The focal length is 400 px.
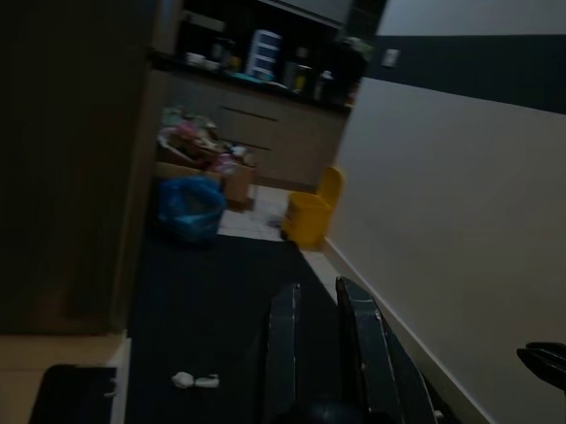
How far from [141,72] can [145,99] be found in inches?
2.52

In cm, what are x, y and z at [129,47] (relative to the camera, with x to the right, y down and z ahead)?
(-35.4, -38.2, 89.8)

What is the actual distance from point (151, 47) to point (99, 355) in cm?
86.1

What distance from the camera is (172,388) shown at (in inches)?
43.16

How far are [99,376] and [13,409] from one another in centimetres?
20.0

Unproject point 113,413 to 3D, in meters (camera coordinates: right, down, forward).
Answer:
(-0.428, 0.509, 0.979)

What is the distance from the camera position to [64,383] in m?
1.012

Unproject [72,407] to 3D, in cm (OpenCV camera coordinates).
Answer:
(-52.3, 48.7, 96.2)

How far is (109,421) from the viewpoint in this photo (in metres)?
0.960

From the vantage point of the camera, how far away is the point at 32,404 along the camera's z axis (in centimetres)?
94.2

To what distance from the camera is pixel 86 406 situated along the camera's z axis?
0.978 m

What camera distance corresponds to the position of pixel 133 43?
0.898 m

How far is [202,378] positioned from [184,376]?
56mm

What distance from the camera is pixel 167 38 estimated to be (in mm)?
926

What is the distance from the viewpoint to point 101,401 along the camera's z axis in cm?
99.9

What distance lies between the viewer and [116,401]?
101.0cm
